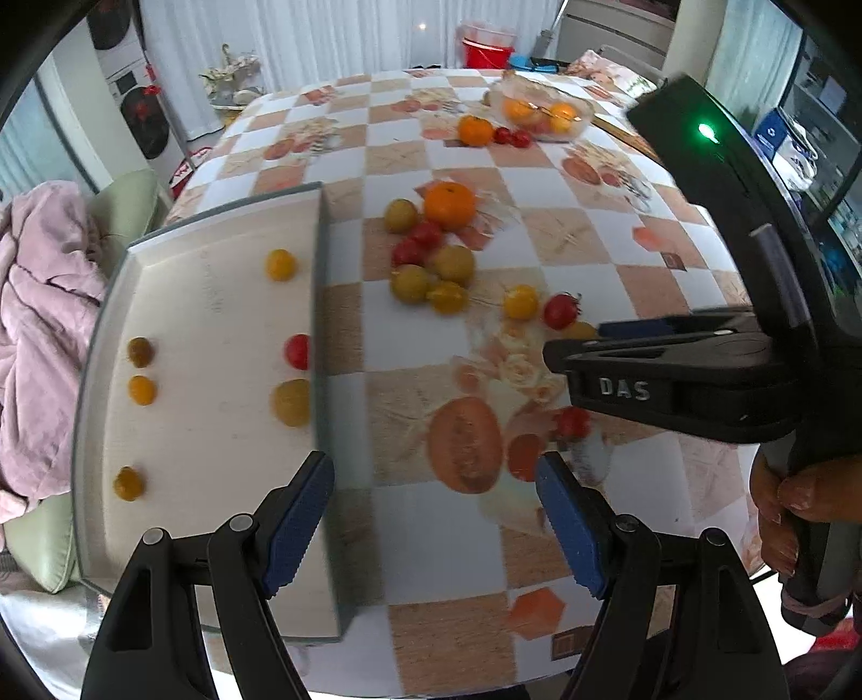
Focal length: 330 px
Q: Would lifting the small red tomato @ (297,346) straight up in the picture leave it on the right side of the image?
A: no
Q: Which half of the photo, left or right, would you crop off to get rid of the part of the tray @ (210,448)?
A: left
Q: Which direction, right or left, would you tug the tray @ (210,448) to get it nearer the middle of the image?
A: right
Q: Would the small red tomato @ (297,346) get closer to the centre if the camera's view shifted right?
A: no
